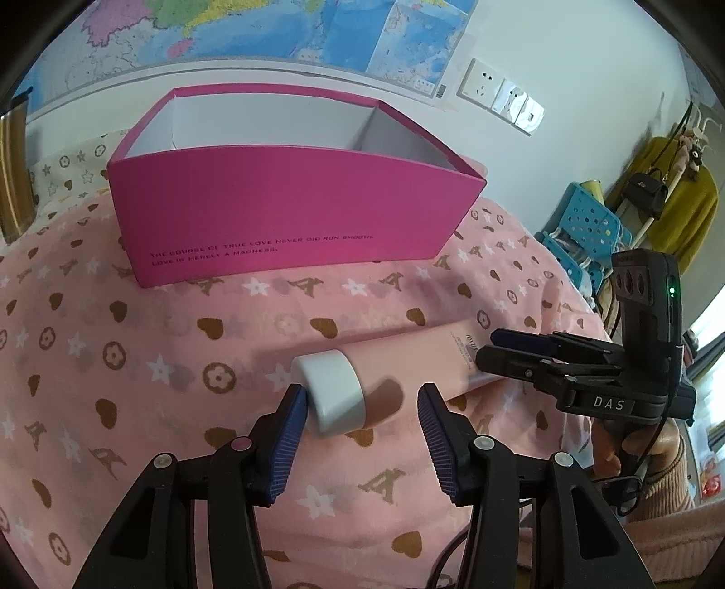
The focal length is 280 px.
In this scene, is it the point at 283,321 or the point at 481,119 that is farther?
the point at 481,119

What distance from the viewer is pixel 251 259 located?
0.194 meters

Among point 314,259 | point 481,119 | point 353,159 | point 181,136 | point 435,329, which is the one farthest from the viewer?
point 481,119

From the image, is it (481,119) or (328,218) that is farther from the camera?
(481,119)

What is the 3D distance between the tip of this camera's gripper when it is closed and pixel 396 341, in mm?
37

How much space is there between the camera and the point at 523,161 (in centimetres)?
52.2

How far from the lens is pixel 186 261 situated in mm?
167

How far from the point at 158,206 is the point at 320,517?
7.74 inches

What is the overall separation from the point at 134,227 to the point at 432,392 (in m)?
0.192

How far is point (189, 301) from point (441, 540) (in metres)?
0.229

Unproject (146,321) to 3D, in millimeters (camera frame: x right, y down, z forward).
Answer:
(-149, 2, 149)

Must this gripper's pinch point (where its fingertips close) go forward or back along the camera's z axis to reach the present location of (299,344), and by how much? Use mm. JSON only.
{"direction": "forward", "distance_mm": 51}

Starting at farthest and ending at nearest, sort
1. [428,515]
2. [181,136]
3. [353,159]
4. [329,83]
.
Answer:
[329,83]
[181,136]
[353,159]
[428,515]

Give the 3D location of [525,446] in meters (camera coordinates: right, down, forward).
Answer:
(0.128, 0.100, 0.177)

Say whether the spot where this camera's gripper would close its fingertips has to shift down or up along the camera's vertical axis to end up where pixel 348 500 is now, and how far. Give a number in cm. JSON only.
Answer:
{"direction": "down", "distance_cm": 6.3}

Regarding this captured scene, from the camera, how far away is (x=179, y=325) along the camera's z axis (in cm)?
15.8

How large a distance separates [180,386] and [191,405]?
15mm

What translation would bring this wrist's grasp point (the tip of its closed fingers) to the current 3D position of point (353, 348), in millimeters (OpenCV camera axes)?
(-5, -20, 10)

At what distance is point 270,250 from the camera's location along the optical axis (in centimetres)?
19.5

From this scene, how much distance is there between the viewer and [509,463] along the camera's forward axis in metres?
0.064

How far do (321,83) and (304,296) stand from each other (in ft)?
1.096

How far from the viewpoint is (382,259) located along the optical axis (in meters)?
0.261

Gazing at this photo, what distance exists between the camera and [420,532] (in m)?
0.125

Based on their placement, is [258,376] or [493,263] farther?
[493,263]

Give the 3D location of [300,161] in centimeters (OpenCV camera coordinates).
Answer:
(-3.8, -9.3, 14.3)

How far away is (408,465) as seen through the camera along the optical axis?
150mm

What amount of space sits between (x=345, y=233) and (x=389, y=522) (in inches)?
7.95
